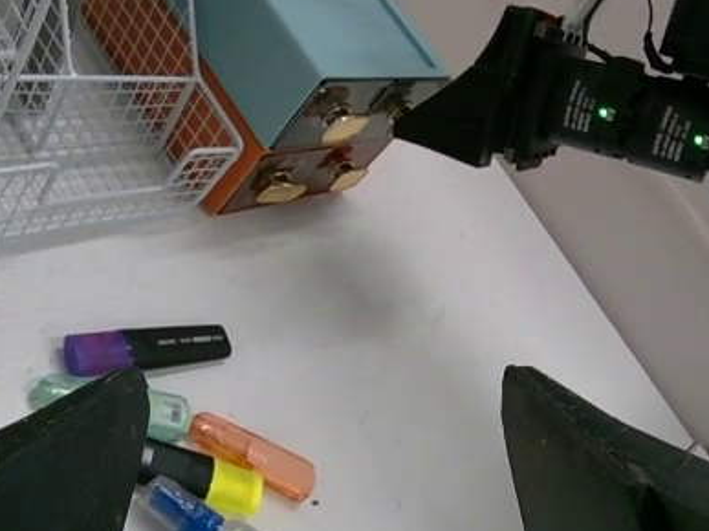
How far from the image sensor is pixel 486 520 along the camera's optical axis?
0.524 metres

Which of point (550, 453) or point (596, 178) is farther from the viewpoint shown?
point (596, 178)

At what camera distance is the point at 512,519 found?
54.2cm

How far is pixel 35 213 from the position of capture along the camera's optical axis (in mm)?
441

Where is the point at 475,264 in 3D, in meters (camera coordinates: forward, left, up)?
(0.729, -0.122, 0.000)

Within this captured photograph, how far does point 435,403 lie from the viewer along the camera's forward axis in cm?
56.6

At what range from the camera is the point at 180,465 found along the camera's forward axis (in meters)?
0.383

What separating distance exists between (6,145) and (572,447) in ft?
1.479

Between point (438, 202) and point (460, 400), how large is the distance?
245 millimetres

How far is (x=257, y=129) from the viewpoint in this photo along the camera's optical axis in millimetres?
487

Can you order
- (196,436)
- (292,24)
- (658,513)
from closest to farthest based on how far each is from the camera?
(658,513) < (196,436) < (292,24)

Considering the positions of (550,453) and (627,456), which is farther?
(550,453)

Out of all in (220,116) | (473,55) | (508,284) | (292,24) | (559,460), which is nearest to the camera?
(559,460)

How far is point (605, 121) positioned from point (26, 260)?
35.4cm

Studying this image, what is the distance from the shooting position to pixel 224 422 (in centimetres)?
42.4

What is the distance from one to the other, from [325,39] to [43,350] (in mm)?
263

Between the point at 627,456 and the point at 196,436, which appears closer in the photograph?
the point at 627,456

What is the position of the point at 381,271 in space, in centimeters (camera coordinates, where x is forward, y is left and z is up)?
(62.5, -2.4, -0.6)

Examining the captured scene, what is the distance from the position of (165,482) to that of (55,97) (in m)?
0.291

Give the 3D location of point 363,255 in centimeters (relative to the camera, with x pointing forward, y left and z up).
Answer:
(62.3, -0.8, 0.8)

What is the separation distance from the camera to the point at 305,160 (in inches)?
21.08

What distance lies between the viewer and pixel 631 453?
3.66 inches

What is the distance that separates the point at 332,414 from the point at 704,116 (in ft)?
0.971
